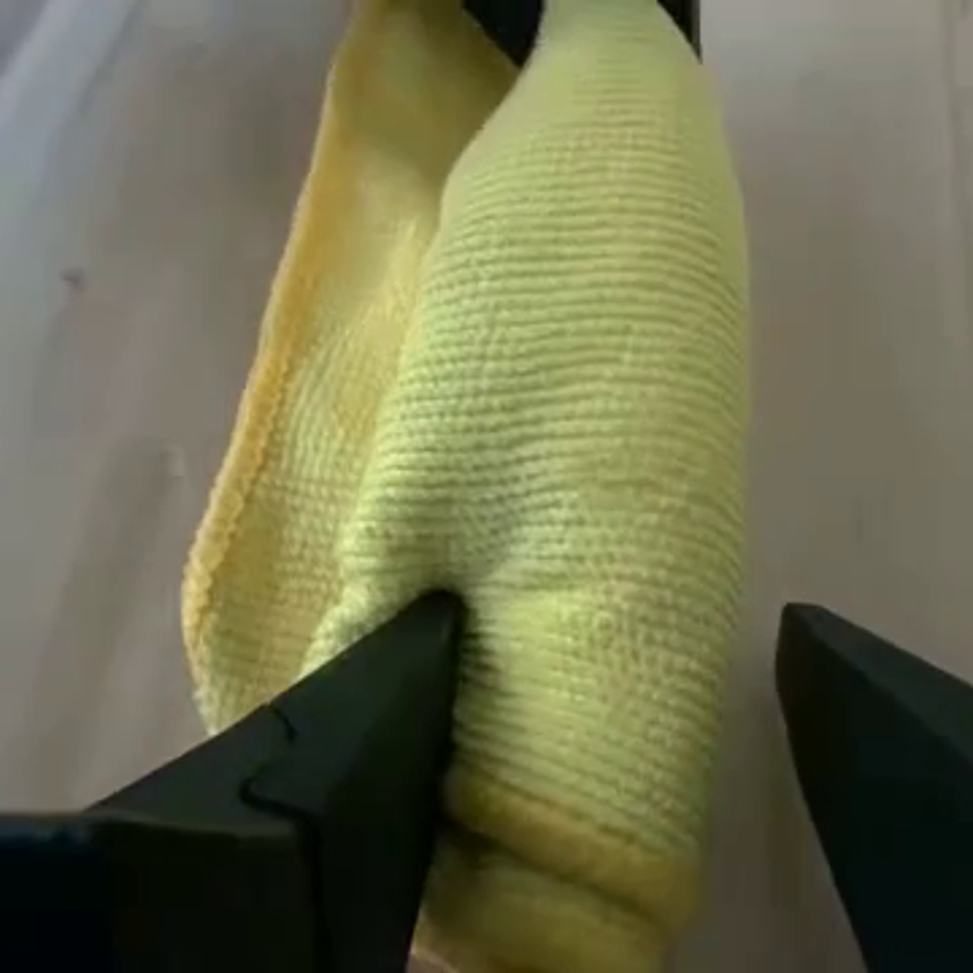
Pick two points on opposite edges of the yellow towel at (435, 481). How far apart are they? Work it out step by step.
Physical size ≈ 7.2 cm
Edge pixels: (220, 475), (741, 490)
Apparent size = √((741 − 220)² + (490 − 475)²) = 521 px
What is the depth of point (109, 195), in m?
0.160
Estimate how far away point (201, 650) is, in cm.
11.6
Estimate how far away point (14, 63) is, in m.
0.170
